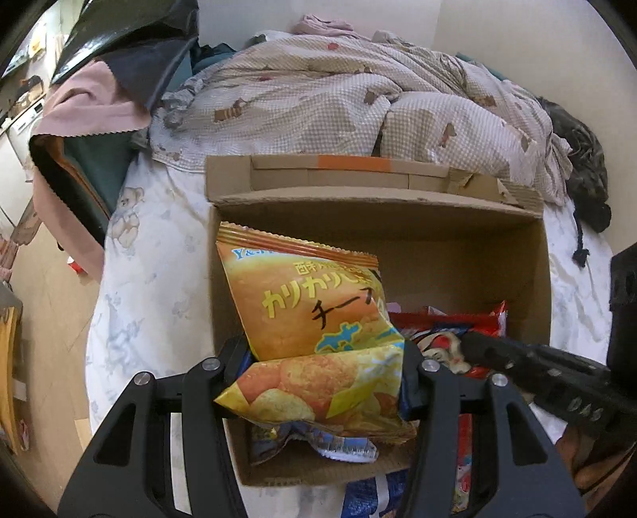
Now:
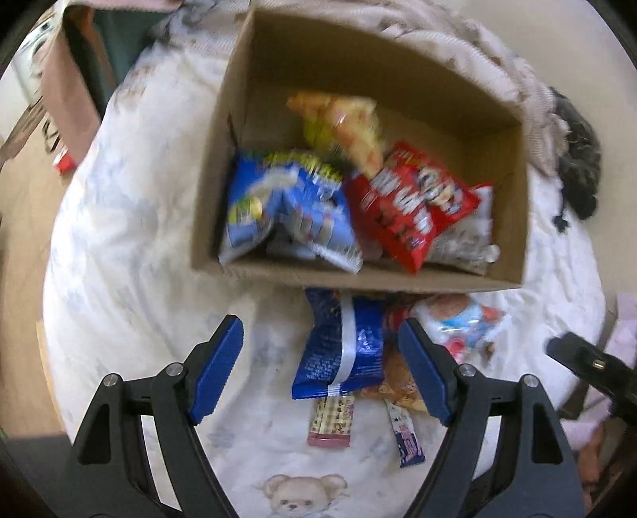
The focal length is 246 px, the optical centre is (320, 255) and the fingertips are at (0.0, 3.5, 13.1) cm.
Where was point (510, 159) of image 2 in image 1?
[528, 264]
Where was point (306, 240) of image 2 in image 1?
[324, 450]
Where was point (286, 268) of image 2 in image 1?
[318, 466]
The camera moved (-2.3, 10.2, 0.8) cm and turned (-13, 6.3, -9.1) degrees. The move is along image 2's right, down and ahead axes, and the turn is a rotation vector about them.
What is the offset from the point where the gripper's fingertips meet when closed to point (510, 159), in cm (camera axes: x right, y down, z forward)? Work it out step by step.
Match in image 1: (528, 264)
Lens distortion: too large to triangulate
Depth by eye ~ 19.1 cm
Right of the camera ~ 20.7 cm
Down from the camera ~ -10.4 cm
From the fingertips = (right, down, depth) - fingertips = (20.7, -10.4, 19.1) - (0.0, 3.5, 13.1) = (20.7, -13.9, 6.0) cm
Between the fingers? no
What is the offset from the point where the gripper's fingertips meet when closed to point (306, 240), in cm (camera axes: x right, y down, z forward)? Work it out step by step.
Match in image 1: (324, 450)
Lens distortion: too large to triangulate
Depth by eye ~ 14.5 cm
Right of the camera = (x - centre x) * depth / focal length = (306 - 320) * 14.5 / 246 = -0.8 cm
Down from the camera = (y - centre y) * depth / focal length = (240 - 255) * 14.5 / 246 = -0.9 cm
From the fingertips = (right, down, depth) - fingertips = (-0.8, -0.9, 14.5) - (0.0, 3.5, 13.1) = (-0.8, -4.4, 1.4) cm
Between the fingers? no
